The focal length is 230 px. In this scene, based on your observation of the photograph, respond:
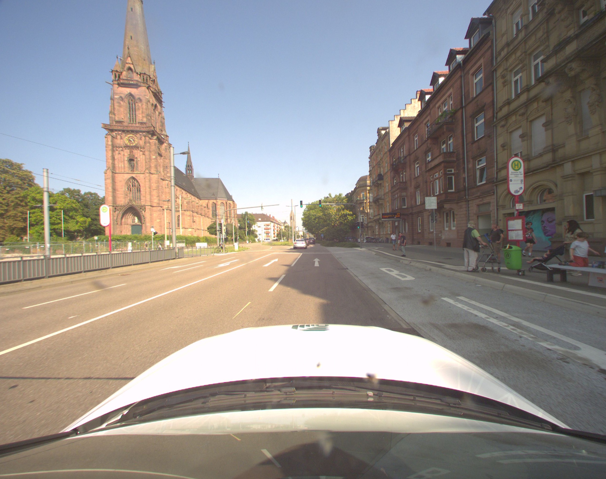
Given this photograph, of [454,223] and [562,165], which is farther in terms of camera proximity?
[454,223]

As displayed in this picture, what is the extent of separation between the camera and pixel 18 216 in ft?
141

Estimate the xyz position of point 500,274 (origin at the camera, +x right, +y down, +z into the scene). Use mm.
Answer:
(5824, 1094, 6834)

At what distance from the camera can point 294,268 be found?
11.9 m

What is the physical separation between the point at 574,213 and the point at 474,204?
7.58 metres

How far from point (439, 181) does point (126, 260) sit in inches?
997

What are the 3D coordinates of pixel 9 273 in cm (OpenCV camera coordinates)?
(-1072, 124, 817)

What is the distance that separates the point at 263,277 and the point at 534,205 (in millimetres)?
16531

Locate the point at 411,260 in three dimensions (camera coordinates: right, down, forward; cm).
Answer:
(548, 114, 1189)

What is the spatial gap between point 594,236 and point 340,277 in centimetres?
1221

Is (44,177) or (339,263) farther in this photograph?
(44,177)

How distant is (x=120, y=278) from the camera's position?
34.8ft

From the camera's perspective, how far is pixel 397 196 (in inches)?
1278

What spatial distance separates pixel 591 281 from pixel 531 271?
2.33 metres

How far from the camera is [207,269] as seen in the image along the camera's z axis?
1224 cm

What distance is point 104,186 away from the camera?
6045 cm

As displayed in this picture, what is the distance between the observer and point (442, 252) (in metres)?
17.1

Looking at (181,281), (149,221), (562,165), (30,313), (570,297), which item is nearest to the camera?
(570,297)

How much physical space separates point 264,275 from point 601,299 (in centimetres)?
897

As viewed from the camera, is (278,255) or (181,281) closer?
(181,281)

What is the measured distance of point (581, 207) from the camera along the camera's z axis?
11.3 m

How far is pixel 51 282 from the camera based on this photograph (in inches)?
363

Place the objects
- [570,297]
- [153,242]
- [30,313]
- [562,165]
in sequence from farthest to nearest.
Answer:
[153,242] > [562,165] > [30,313] > [570,297]
